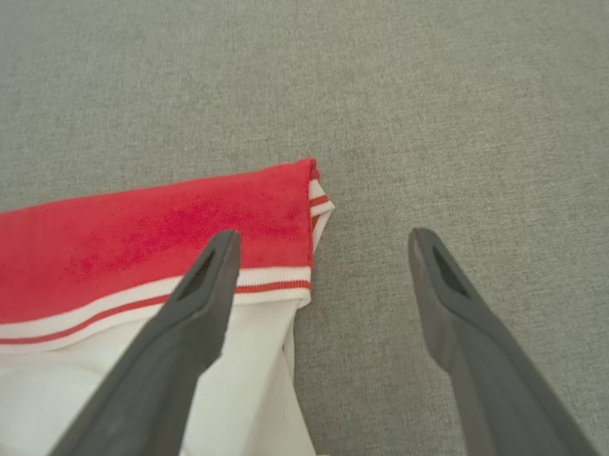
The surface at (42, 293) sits 17.8 cm from the camera.
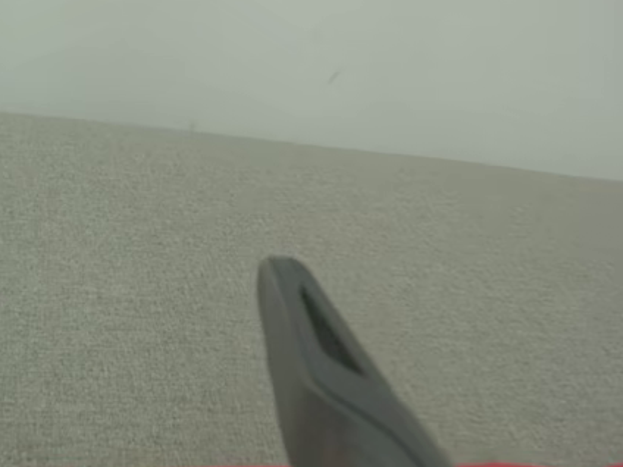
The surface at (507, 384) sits 33.3 cm from the camera.
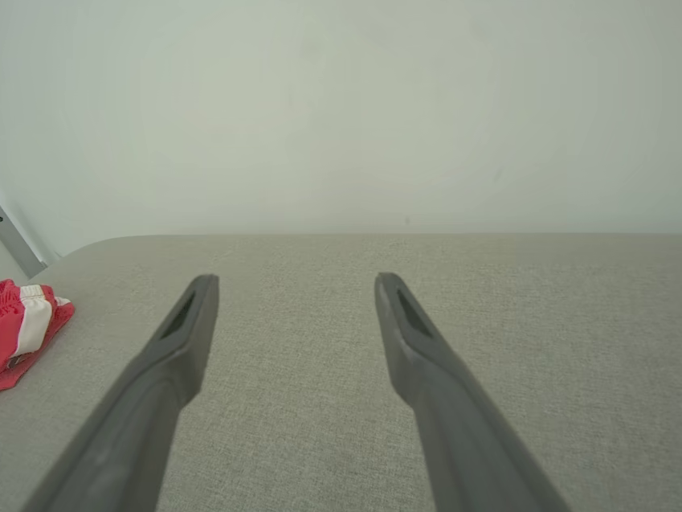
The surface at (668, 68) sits 38.9 cm from the camera.
